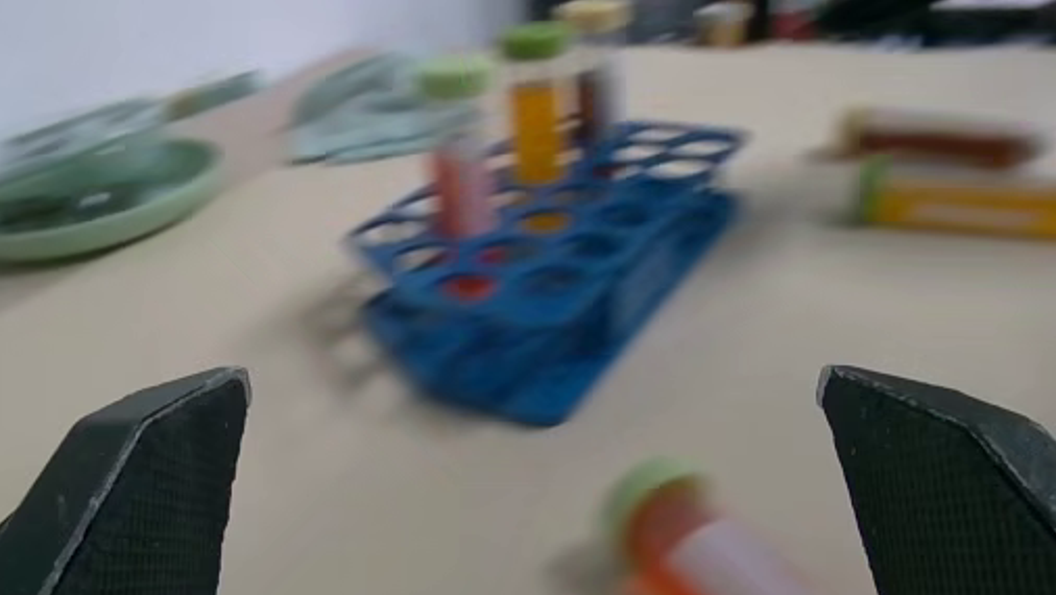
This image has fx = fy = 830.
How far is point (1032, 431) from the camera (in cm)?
7.3
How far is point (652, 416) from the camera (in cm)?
31.2
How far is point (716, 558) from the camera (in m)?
0.21
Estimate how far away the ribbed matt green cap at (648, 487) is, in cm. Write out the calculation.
Actual size ≈ 3.0 cm
Edges: (603, 533), (677, 459)
Size in the image = √((677 - 603)² + (533 - 459)²) = 105 px
Distance = focal length × actual size / size in the image = 830 × 3.0 / 105 = 23.7 cm
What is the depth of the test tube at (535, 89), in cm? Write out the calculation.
Actual size ≈ 7.7 cm
Edges: (535, 24), (535, 184)
Size in the image = 184 - 24 = 160 px
Distance = focal length × actual size / size in the image = 830 × 7.7 / 160 = 39.9 cm
